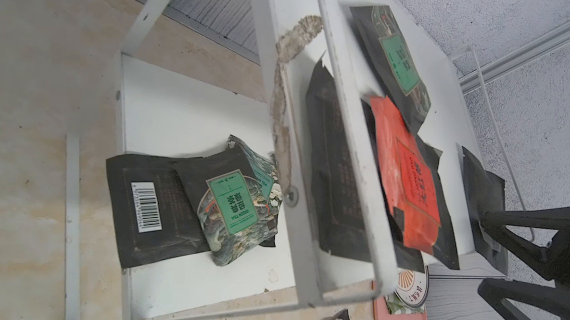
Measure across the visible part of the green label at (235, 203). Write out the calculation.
Physical span ≈ 4.9 cm
Edges: (223, 175), (246, 228)
Apparent span = √((246 − 223)² + (228 − 175)²) = 58 px
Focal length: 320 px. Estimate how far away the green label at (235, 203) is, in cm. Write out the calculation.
Depth = focal length × physical span ÷ apparent span = 320 × 4.9 ÷ 58 = 27.0 cm
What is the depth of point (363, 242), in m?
0.126
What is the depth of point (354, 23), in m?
0.185
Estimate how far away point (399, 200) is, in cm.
14.8
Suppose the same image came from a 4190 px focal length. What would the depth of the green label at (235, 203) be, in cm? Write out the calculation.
Depth = focal length × physical span ÷ apparent span = 4190 × 4.9 ÷ 58 = 354.0 cm
